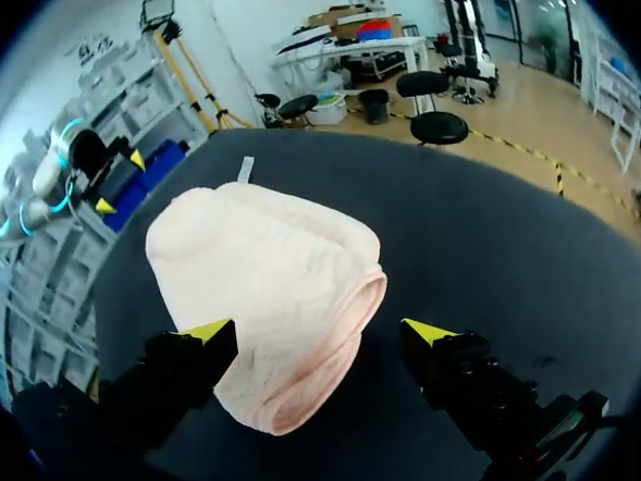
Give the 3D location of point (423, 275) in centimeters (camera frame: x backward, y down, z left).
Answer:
(-18.1, 3.0, -8.9)

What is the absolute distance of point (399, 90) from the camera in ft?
3.036

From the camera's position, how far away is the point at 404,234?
21.2 centimetres

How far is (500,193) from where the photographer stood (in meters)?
0.192

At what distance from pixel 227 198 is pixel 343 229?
0.616 feet

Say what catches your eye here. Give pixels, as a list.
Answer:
- towel (266, 282)

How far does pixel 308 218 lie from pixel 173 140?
198.9 centimetres

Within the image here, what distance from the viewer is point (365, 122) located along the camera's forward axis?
1.806 meters

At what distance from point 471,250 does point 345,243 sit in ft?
0.400

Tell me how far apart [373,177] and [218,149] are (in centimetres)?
51.2

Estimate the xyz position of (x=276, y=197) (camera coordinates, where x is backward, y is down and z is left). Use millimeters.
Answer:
(-303, -58, 59)

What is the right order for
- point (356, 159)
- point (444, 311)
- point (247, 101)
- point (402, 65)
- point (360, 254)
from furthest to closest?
point (402, 65)
point (247, 101)
point (356, 159)
point (360, 254)
point (444, 311)

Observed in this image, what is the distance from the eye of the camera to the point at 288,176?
0.346 metres

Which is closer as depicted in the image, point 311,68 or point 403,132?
point 403,132

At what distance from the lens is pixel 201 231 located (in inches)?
11.30

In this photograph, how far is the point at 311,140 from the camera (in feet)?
1.286

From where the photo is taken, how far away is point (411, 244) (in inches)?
8.00

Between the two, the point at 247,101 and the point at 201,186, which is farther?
the point at 247,101
